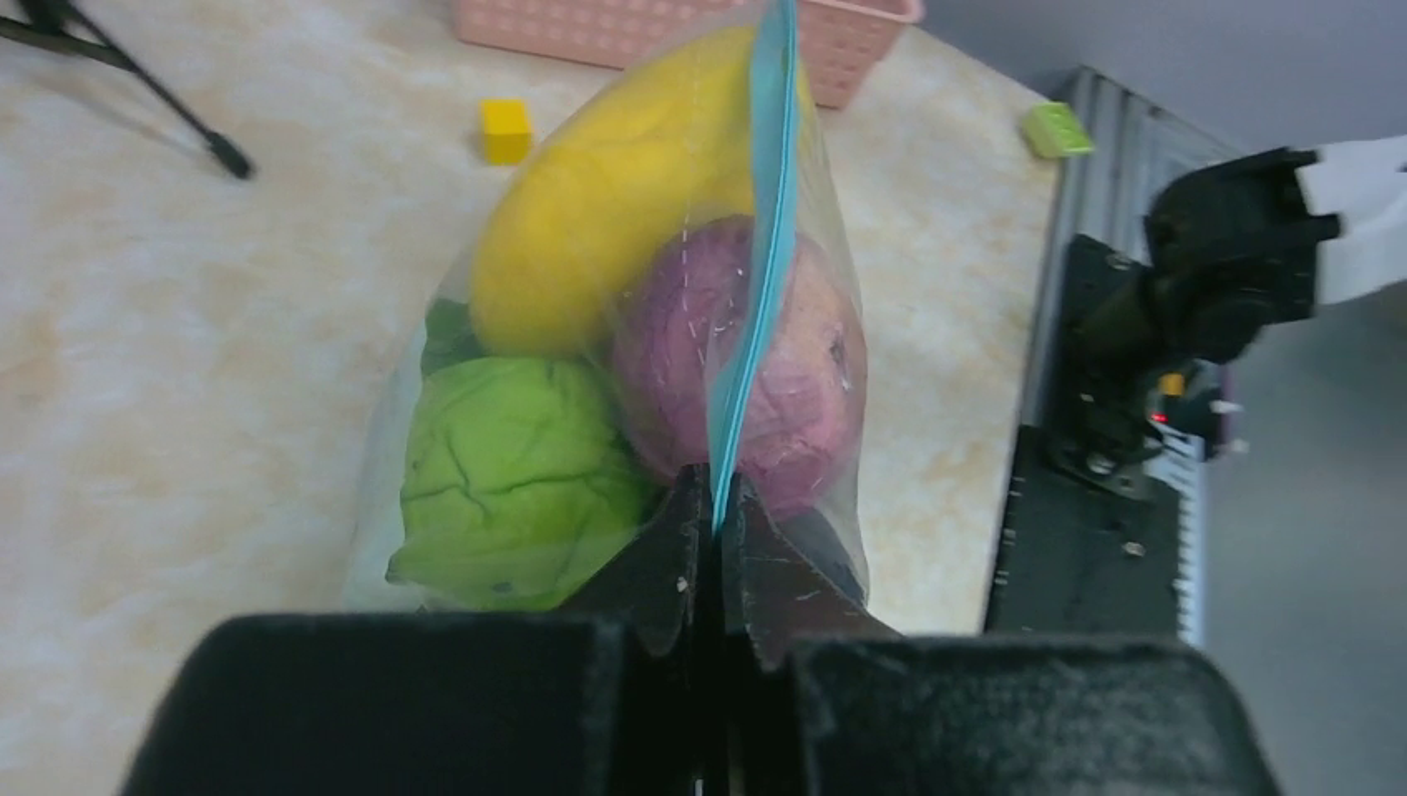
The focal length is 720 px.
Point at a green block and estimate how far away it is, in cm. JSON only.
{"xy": [1052, 128], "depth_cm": 55.6}
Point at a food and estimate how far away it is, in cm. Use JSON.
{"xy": [686, 307], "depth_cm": 15.2}
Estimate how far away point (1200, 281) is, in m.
0.365
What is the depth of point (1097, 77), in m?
0.638
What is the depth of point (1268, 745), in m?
0.394
